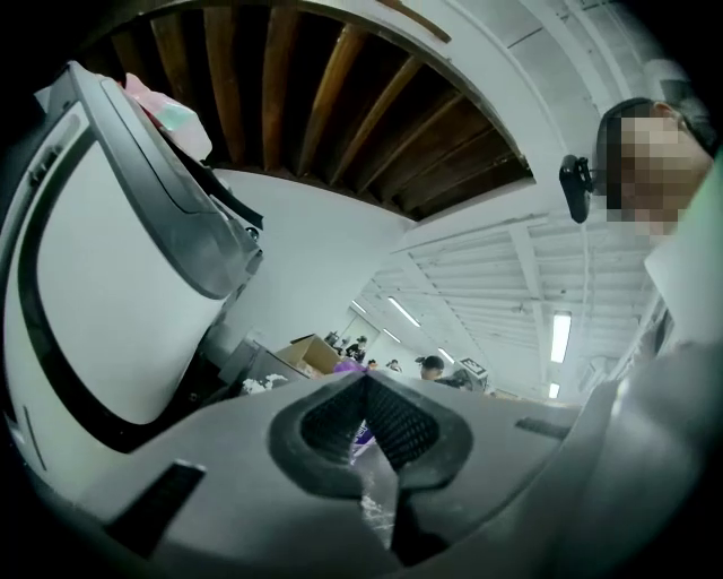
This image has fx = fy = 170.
Between the surface at [366, 257] and the surface at [508, 321], the lens is nearest to the surface at [366, 257].
The distance from the camera to the surface at [293, 370] is 0.50 m.
Comparing how far the surface at [512, 356] and the surface at [226, 322] are from the camera, the nearer is the surface at [226, 322].
Relative to the camera, the surface at [234, 311] sits at a depth of 1.22 m.
The camera sees the surface at [368, 322] at a depth of 6.14 m.
The Euclidean distance from the surface at [368, 322] to the surface at [226, 322] measures 5.25 m.
A string stretched from the surface at [508, 321] to the surface at [366, 257] would measure 2.50 m.
